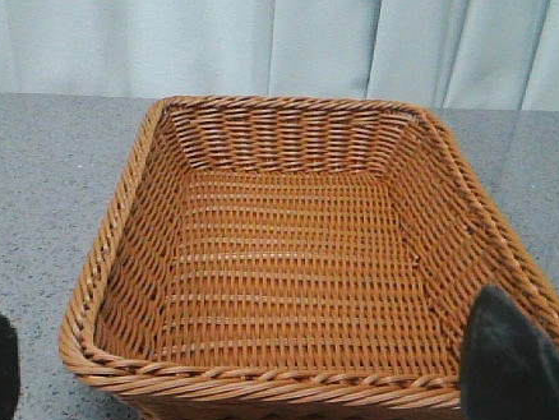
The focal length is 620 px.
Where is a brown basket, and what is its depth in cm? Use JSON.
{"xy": [295, 253], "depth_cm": 44.1}
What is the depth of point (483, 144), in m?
0.652
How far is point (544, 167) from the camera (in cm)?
60.7
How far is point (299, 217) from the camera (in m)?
0.483
